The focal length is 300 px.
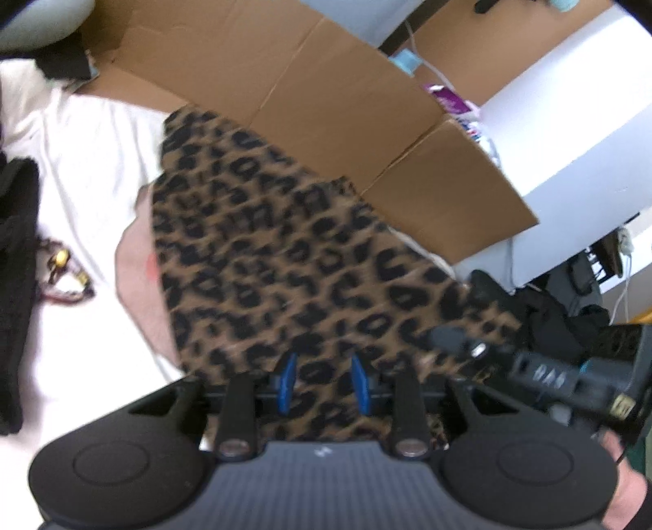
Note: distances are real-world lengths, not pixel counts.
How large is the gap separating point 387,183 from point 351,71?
0.17m

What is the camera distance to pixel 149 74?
0.30 meters

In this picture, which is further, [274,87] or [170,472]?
[274,87]

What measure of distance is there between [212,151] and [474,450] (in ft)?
1.01

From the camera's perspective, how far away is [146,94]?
31.5 cm

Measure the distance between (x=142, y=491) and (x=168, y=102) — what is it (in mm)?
466

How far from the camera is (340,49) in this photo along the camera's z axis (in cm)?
29.2

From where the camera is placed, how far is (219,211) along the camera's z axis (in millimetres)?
273

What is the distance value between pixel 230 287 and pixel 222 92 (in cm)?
30.8

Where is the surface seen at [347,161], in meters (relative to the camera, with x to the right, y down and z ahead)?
(0.032, -0.175, 0.407)

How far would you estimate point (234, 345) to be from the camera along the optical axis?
9.25 inches

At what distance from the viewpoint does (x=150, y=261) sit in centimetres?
23.8

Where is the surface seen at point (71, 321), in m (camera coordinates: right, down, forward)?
(-0.200, 0.029, 0.173)

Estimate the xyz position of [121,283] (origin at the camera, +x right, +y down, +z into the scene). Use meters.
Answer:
(-0.173, 0.000, 0.213)

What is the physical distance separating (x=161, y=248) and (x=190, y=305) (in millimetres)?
61

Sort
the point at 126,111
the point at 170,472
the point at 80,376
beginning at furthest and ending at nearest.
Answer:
1. the point at 126,111
2. the point at 80,376
3. the point at 170,472

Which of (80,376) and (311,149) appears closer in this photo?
(80,376)

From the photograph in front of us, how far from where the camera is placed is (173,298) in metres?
0.23

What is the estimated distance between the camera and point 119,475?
41 millimetres

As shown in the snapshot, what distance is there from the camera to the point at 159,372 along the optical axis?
204mm

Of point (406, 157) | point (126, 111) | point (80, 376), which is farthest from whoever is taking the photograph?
point (406, 157)

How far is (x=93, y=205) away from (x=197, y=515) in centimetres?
29.4
